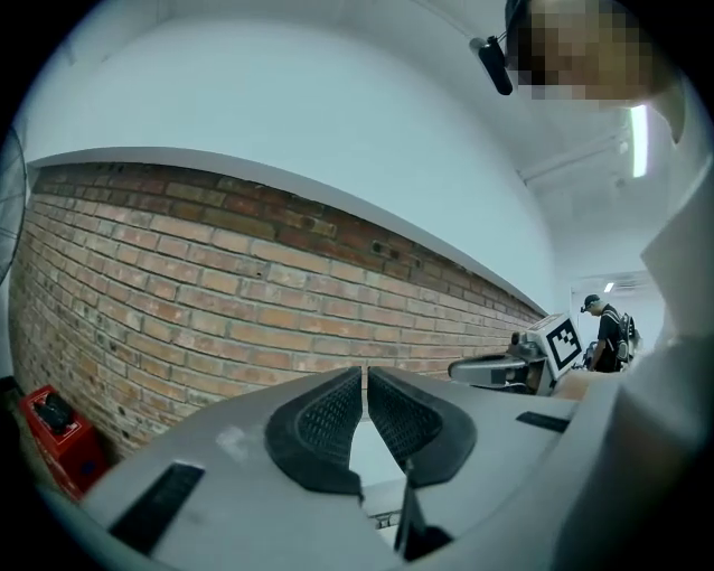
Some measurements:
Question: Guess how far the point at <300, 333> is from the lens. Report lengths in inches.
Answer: Roughly 18.4 inches

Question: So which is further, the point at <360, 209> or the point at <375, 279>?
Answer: The point at <375, 279>

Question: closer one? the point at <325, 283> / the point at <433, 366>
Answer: The point at <325, 283>

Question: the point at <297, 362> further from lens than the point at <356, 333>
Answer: No

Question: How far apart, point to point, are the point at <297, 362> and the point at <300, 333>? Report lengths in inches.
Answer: Roughly 3.5 inches

